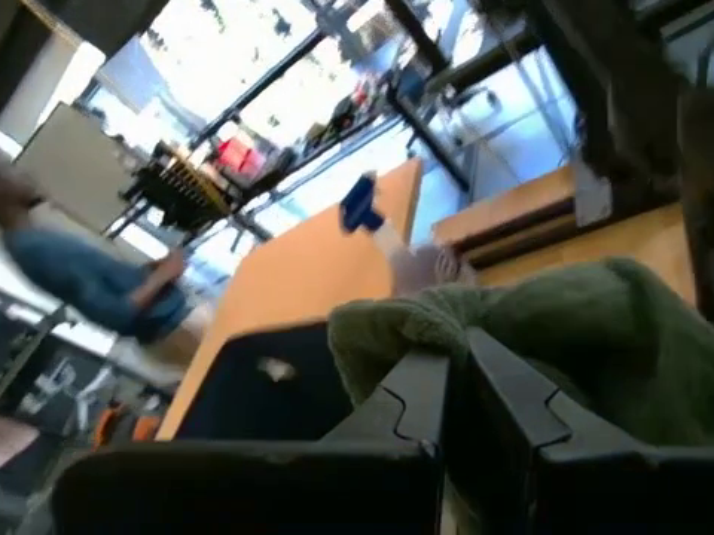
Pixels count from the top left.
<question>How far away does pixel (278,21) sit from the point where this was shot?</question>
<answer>3.156 metres</answer>
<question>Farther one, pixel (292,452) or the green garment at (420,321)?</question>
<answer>the green garment at (420,321)</answer>
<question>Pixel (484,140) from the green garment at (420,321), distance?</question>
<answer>2.737 metres</answer>
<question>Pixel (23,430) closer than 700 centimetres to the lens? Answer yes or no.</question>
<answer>yes</answer>
